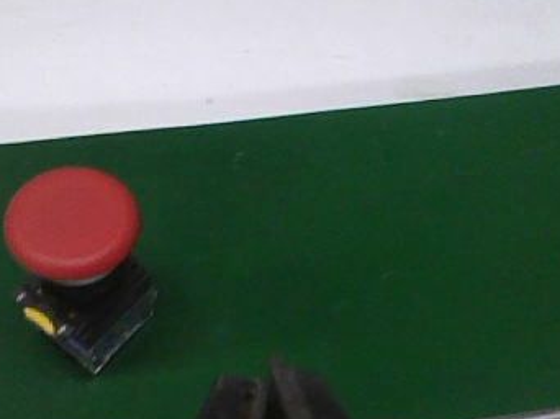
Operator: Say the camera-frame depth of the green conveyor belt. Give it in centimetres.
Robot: 32.6 cm
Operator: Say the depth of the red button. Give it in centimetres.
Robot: 23.5 cm
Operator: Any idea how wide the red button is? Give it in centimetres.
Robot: 3.8 cm
